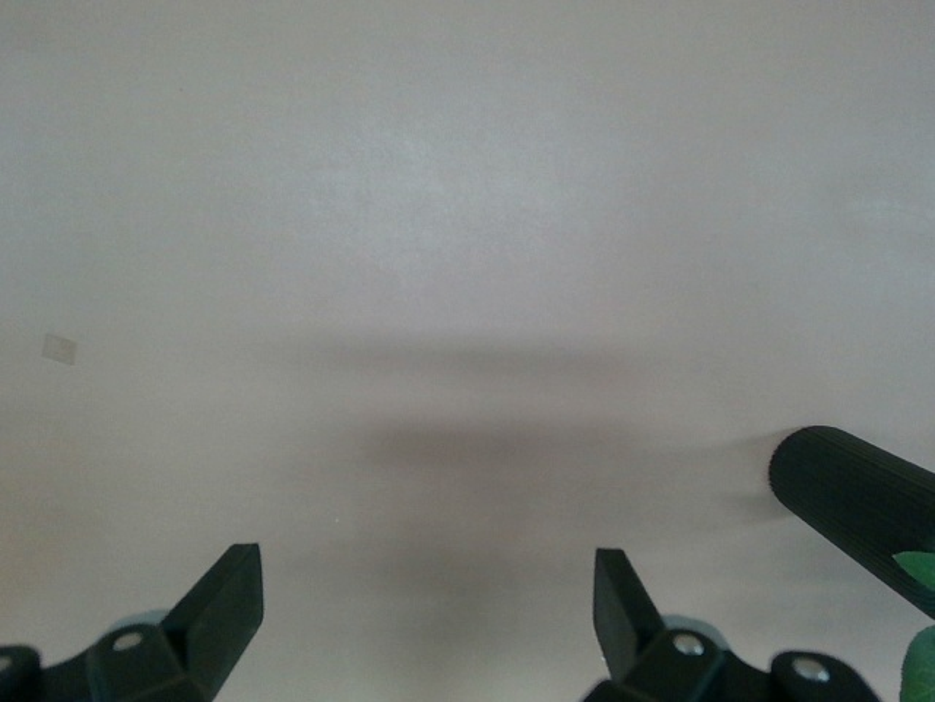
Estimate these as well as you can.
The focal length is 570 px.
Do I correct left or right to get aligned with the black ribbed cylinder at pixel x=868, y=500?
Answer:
Right.
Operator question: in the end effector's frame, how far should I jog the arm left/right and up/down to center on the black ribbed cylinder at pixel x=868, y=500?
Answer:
Right by 32.0 centimeters and down by 8.5 centimeters.
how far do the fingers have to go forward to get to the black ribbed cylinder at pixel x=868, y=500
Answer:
25.8 centimeters.
